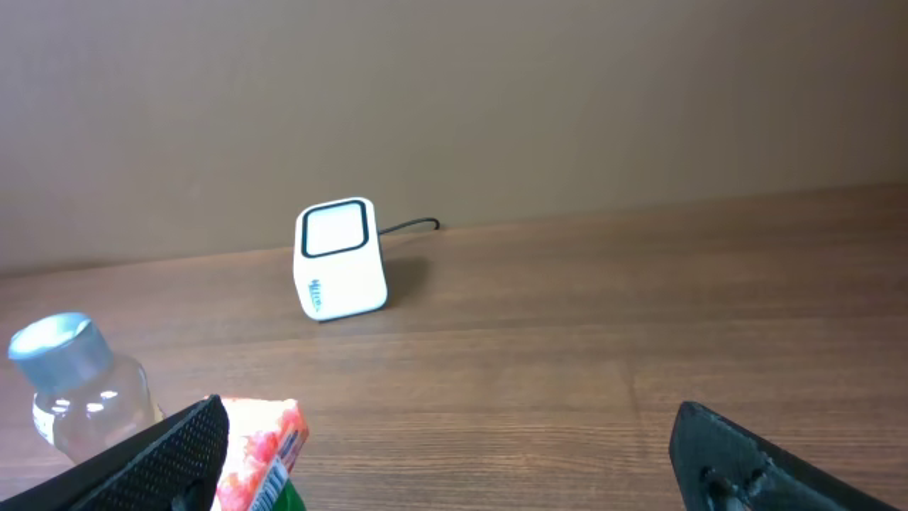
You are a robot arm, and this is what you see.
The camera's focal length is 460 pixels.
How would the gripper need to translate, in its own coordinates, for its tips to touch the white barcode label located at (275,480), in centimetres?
7.3 to the left; 9.5 down; 6.3 forward
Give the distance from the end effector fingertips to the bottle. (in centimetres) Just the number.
20.0
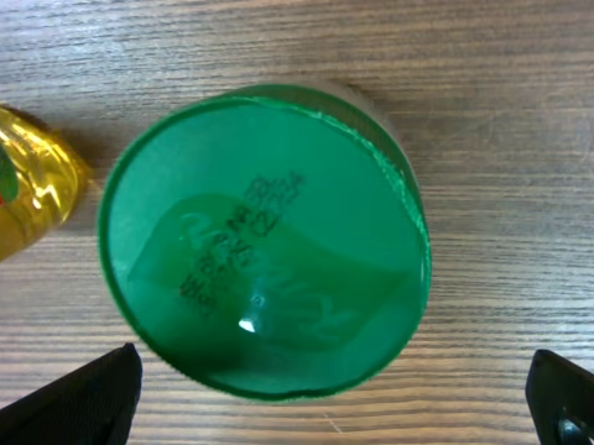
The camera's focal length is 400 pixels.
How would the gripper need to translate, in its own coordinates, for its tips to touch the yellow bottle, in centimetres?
11.2 to the left; 2.9 up; 6.0 forward
